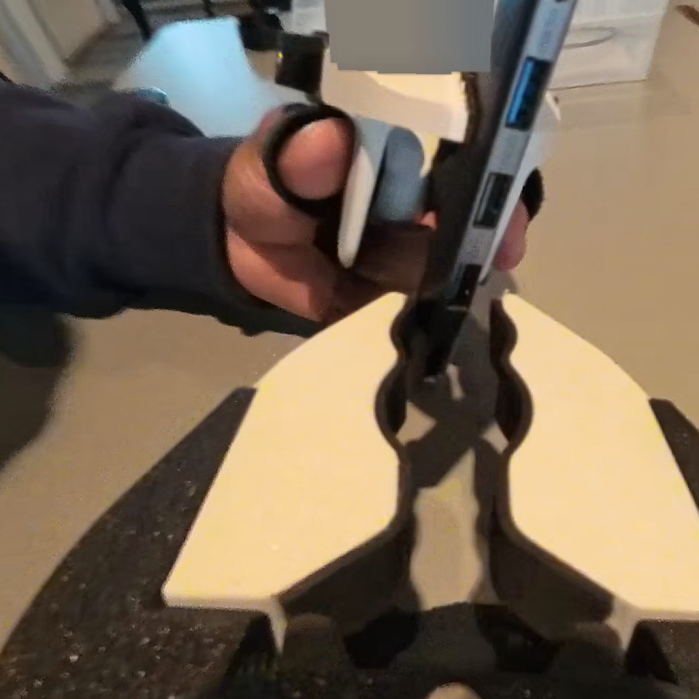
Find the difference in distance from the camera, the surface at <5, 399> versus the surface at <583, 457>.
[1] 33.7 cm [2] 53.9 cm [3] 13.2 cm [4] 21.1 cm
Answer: 4
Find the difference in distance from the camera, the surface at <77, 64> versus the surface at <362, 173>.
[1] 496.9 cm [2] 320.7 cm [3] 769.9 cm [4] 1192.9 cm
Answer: 2
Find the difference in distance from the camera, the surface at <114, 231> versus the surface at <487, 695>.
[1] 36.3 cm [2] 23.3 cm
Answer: 2
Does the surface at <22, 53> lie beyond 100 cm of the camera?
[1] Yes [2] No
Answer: 1
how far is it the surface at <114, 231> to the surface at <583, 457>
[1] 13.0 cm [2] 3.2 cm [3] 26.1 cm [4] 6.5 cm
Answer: 3
